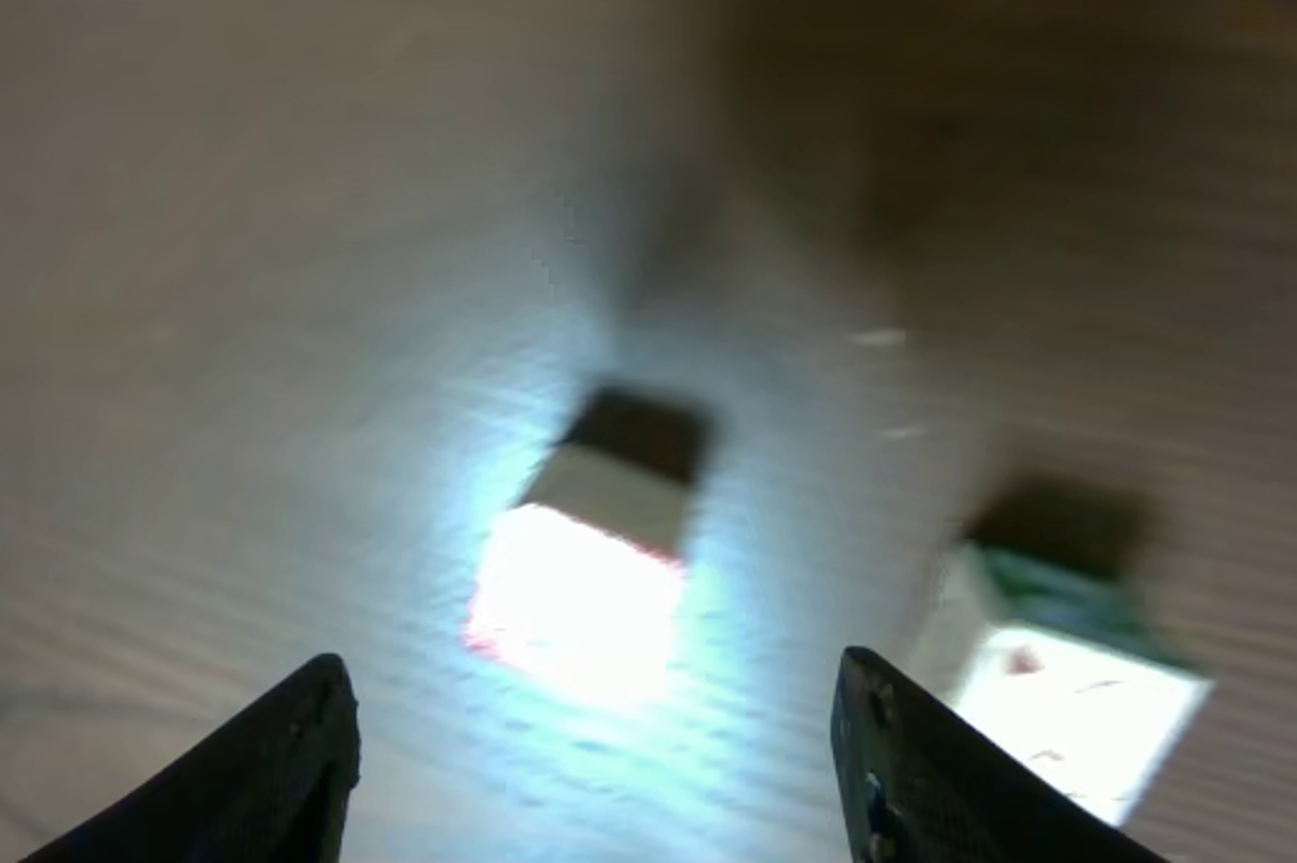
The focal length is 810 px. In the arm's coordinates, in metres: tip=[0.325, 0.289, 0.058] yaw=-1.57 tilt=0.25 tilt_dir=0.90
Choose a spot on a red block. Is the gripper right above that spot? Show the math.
Red block: at (599, 552)
Spot straight below the gripper: (625, 581)
Gap right in the image ≈ -0.004 m
Gap up in the image ≈ 0.005 m
Image right, in the arm's axes = (cos(yaw), sin(yaw)) = (cos(-1.57), sin(-1.57)) = (0.001, -1.000)
Image up, in the arm's axes = (-sin(yaw), cos(yaw)) = (1.000, 0.001)
Move = gap right × image right + gap up × image up = -0.004 × (0.001, -1.000) + 0.005 × (1.000, 0.001) = (0.005, 0.004) m
New position = tip + move = (0.325, 0.289) + (0.005, 0.004) = (0.330, 0.293) m
Length of the move = √(0.005² + 0.004²) = 0.006 m
Lined up (within 0.02 m)? 0.006 < 0.02, so yes
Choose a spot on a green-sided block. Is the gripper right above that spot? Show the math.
Green-sided block: at (1061, 659)
Spot straight below the gripper: (625, 581)
Gap right in the image ≈ 0.066 m
Gap up in the image ≈ -0.006 m
Image right, in the arm's axes = (cos(yaw), sin(yaw)) = (cos(-1.57), sin(-1.57)) = (0.001, -1.000)
Image up, in the arm's axes = (-sin(yaw), cos(yaw)) = (1.000, 0.001)
Move = gap right × image right + gap up × image up = 0.066 × (0.001, -1.000) + (-0.006) × (1.000, 0.001) = (-0.006, -0.066) m
New position = tip + move = (0.325, 0.289) + (-0.006, -0.066) = (0.319, 0.223) m
Length of the move = √((-0.006)² + (-0.066)²) = 0.066 m
Lined up (within 0.02 m)? 0.066 ≥ 0.02, so no
